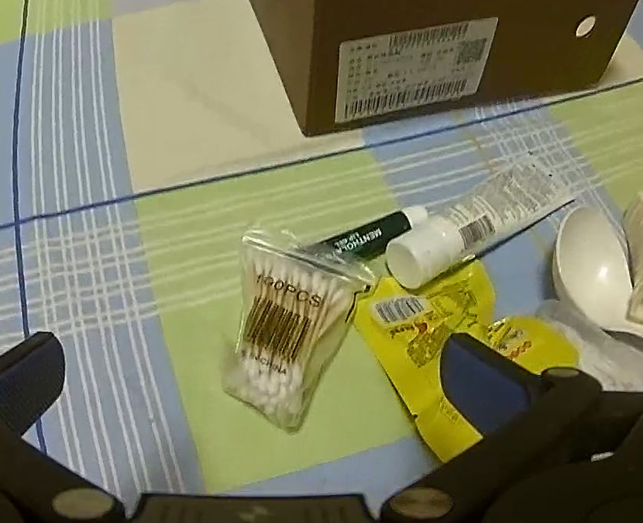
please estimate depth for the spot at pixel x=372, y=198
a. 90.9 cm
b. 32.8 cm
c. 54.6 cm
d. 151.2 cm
b
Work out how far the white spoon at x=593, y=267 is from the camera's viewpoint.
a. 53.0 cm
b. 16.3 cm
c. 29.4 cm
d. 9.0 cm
c
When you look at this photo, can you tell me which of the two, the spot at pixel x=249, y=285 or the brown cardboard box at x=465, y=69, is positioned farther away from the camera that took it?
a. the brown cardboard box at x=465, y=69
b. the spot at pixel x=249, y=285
a
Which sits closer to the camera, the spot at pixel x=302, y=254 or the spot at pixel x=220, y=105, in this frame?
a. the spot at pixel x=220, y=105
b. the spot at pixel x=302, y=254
b
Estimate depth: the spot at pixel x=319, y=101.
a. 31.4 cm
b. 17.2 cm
a
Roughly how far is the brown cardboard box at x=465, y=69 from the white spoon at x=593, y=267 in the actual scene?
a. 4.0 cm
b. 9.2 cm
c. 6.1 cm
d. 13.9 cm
d
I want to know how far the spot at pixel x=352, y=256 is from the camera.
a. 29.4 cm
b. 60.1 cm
a
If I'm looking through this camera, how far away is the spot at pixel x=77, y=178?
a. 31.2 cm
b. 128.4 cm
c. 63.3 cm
a
